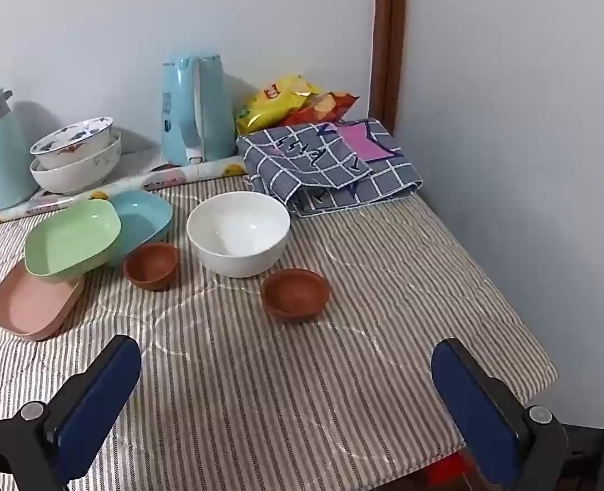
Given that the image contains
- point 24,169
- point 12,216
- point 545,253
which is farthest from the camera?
point 24,169

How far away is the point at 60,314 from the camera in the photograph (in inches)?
12.40

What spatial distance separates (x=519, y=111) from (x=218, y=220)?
1.542 ft

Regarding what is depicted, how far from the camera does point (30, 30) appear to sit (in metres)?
0.423

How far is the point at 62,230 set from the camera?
15.83 inches

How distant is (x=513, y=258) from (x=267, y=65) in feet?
2.008

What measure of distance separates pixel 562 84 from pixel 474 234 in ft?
1.085

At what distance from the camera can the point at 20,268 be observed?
0.366m

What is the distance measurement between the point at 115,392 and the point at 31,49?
0.762 m

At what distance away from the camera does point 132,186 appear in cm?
52.6

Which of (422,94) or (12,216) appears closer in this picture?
(12,216)

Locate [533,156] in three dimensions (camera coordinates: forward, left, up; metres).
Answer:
(0.414, -0.346, 0.130)

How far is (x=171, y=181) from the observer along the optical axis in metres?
0.544

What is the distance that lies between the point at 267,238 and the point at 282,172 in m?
0.109

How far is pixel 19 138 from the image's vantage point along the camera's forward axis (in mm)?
482

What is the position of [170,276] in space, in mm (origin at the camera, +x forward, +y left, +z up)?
(373, 151, -36)

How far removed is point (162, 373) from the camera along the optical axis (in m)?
0.302

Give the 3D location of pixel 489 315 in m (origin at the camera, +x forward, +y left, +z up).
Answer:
(0.370, -0.231, -0.086)

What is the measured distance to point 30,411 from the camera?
0.182 feet

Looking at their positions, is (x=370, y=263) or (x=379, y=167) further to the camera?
(x=379, y=167)

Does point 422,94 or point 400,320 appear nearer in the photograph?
point 400,320

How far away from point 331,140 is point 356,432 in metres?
0.449

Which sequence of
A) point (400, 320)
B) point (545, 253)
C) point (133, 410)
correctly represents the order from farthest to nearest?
1. point (545, 253)
2. point (400, 320)
3. point (133, 410)
